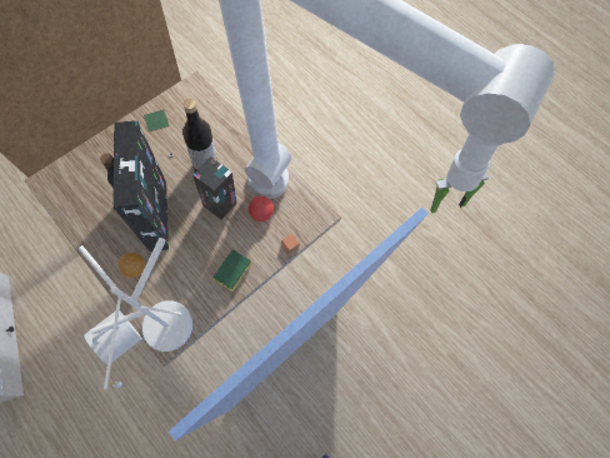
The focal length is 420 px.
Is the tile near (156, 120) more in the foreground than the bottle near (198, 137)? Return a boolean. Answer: False
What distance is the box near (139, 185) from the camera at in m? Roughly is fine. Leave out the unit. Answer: 0.91
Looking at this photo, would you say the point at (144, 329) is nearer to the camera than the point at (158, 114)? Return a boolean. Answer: True
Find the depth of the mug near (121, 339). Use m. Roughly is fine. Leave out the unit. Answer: 0.92
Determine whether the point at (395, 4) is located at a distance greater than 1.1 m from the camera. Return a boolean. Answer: False
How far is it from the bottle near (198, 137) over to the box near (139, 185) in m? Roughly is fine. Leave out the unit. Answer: 0.24
